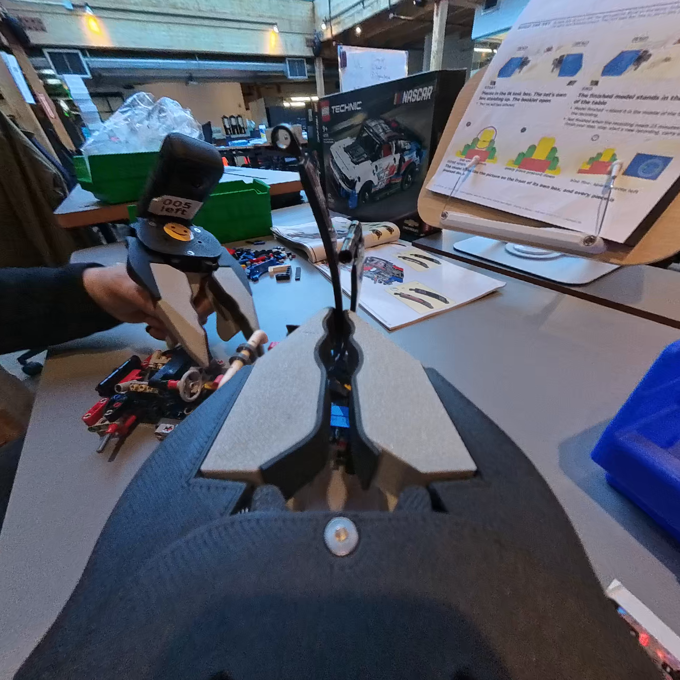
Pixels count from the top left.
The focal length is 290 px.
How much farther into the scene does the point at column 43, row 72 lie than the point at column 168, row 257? around 4.442 metres
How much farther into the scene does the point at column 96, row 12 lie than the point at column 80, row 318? around 4.474 metres
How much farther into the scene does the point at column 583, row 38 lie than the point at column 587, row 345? around 0.058 metres
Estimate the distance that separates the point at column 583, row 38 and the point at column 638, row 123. around 0.142 metres
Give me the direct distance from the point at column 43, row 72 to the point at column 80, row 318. around 7.709 metres
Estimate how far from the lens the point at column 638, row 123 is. around 0.312 metres
